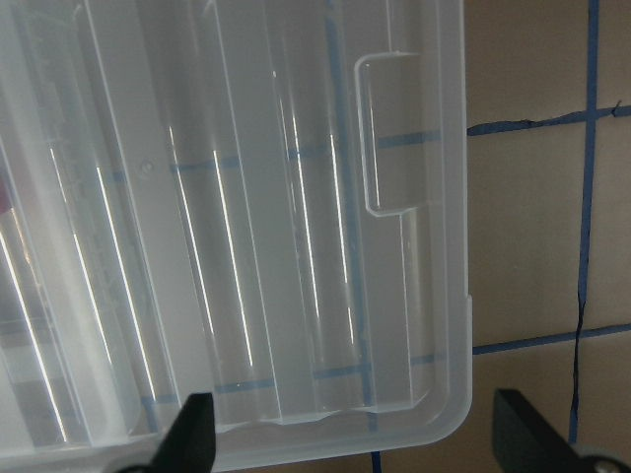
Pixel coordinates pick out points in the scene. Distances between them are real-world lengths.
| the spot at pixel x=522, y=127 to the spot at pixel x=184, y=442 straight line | 0.423 meters |
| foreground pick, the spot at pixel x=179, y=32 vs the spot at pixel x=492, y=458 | The spot at pixel x=179, y=32 |
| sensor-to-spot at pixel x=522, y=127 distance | 0.437 meters |
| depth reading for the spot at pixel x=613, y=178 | 0.459 meters |
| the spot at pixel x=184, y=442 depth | 0.115 meters |
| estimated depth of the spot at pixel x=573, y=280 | 0.488 meters |
